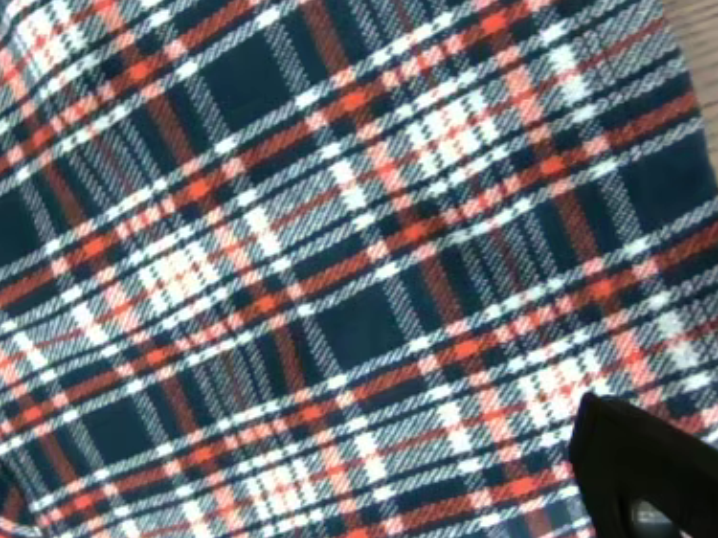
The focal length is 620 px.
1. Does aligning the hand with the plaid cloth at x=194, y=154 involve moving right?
No.
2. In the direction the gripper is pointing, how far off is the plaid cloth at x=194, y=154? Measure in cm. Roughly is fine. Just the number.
9
